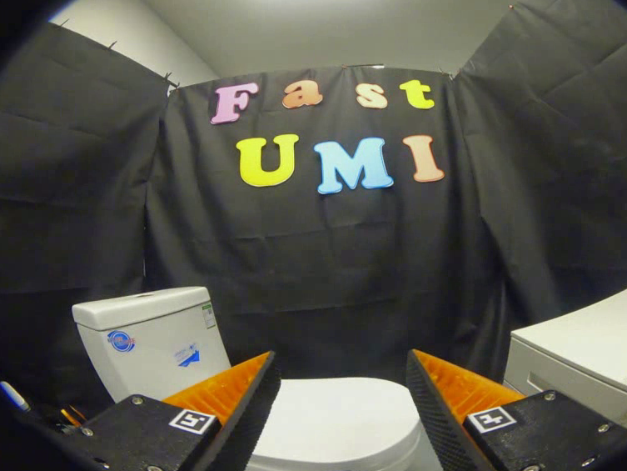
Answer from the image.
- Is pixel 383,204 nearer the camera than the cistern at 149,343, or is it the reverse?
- The cistern at 149,343
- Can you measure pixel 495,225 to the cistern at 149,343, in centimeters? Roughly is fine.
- 126 cm
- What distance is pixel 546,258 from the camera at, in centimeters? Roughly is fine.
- 67 cm
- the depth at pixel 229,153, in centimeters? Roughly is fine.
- 137 cm
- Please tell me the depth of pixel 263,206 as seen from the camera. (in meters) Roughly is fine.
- 1.32 m
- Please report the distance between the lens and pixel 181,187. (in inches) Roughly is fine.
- 50 in
